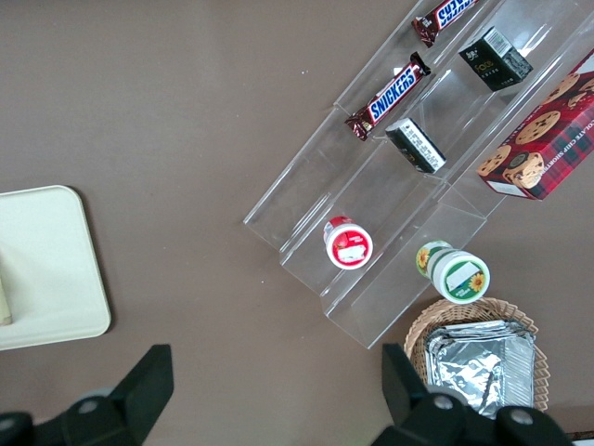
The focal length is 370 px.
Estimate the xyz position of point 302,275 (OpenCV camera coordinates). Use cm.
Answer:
(-0.1, 9.0, 60.1)

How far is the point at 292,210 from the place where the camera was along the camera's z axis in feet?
1.957

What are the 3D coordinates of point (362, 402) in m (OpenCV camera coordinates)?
(0.107, 0.327, 0.663)

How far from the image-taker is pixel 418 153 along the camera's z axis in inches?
16.99

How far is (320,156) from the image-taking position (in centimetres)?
58.1

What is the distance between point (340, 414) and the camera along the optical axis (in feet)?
2.179

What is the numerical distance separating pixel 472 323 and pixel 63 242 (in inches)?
26.30

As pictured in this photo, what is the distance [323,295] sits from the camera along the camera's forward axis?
56.2cm

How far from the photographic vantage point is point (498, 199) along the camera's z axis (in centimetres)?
49.5

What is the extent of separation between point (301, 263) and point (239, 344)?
0.596 feet

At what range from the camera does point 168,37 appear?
0.545 meters

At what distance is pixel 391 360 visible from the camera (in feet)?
0.409

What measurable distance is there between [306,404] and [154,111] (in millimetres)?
555

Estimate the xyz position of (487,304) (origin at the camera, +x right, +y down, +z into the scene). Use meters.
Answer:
(0.298, 0.135, 0.596)

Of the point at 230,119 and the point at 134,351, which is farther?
the point at 134,351

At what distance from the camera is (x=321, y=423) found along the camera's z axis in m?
0.666

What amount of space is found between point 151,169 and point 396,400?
0.549 metres

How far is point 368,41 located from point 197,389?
0.638 metres

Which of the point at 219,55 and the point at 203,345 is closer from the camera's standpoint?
the point at 219,55

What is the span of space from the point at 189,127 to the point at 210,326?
12.96 inches

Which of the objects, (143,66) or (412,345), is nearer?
(143,66)
